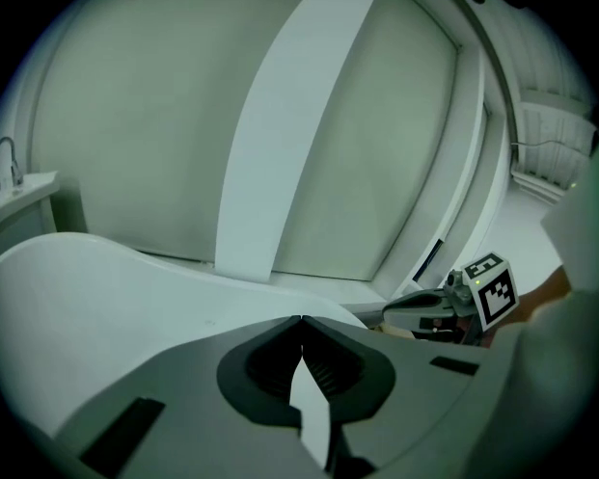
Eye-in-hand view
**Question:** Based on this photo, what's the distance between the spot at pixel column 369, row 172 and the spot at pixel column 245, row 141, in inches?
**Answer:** 22.6 in

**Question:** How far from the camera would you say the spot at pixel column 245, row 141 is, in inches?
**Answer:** 12.8 in

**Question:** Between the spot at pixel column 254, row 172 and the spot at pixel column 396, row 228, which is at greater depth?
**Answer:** the spot at pixel column 396, row 228

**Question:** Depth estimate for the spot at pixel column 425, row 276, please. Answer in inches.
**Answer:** 52.4 in

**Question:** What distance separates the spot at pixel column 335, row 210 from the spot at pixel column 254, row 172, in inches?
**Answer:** 17.2 in

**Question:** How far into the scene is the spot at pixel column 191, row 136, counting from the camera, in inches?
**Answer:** 15.3 in

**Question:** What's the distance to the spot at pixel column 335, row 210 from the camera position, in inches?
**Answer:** 27.2 in

